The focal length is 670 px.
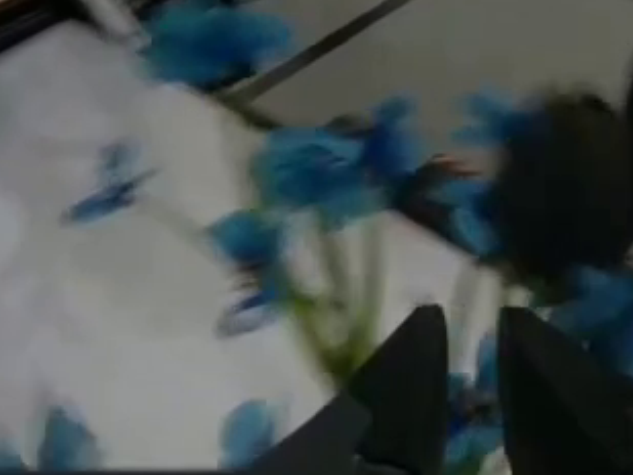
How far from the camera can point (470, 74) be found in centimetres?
193.8

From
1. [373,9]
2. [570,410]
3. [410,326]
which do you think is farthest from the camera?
[373,9]

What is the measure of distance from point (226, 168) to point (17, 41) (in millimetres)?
339

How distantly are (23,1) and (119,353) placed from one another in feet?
1.675

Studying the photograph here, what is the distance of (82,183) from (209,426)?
0.269 m

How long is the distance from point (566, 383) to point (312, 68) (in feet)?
6.687

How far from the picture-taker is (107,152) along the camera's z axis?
625mm

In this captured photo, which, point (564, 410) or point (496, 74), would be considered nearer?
point (564, 410)

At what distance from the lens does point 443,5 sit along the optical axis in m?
2.204

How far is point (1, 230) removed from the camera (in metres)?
0.579

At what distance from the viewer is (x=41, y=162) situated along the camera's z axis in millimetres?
629

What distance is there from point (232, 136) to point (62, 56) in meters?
0.247

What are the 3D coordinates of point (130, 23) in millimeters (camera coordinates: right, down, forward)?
(-196, -230, 741)

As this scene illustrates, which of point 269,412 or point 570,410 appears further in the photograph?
point 269,412

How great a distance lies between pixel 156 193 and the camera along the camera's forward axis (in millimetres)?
582

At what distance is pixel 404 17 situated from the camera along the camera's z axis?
7.149 ft

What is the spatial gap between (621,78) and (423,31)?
64.7 cm

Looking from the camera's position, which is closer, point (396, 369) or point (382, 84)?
point (396, 369)

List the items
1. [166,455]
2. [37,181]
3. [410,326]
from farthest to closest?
[37,181]
[166,455]
[410,326]

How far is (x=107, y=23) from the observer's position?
2.410 feet

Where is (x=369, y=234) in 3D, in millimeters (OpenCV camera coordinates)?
(43, -3, 518)

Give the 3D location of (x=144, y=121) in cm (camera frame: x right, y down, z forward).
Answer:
(-15.7, -10.8, 64.7)

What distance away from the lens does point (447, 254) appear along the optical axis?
495 millimetres
